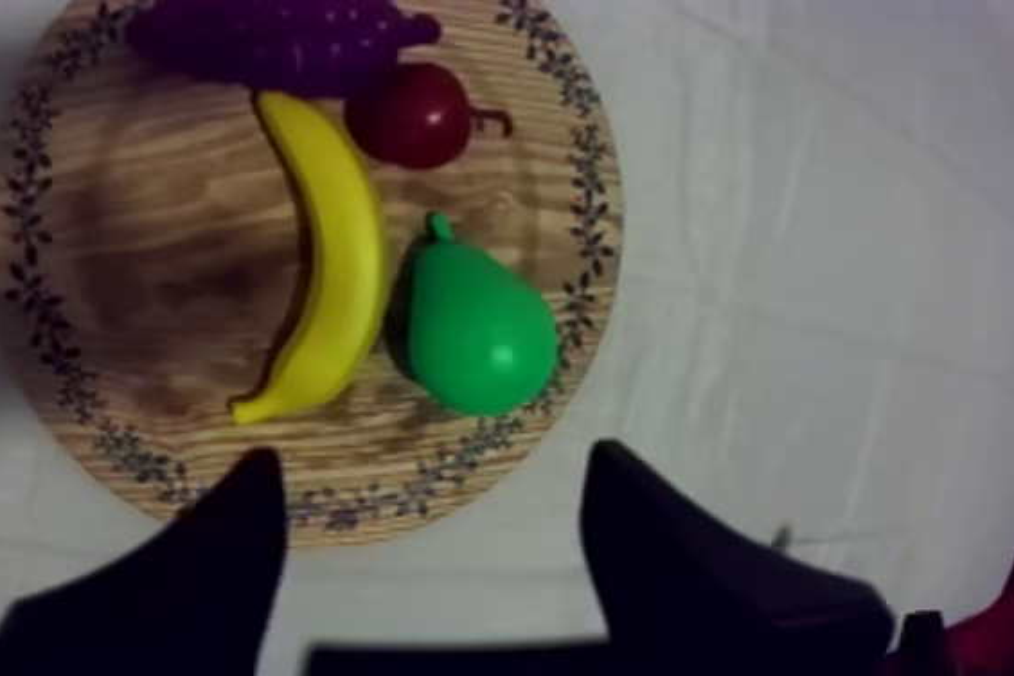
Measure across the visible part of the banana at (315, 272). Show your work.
Actual size ≈ 13.2 cm
Edges: (303, 409), (329, 119)
Size in the image = √((329 − 303)² + (409 − 119)²) = 291 px
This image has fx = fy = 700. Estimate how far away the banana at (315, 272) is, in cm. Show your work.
Depth = focal length × actual size ÷ size in the image = 700 × 13.2 ÷ 291 = 31.8 cm
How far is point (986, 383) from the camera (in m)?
0.583
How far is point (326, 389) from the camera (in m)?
0.314
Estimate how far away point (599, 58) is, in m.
0.365
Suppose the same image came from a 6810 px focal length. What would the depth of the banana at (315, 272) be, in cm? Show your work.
Depth = focal length × actual size ÷ size in the image = 6810 × 13.2 ÷ 291 = 308.9 cm
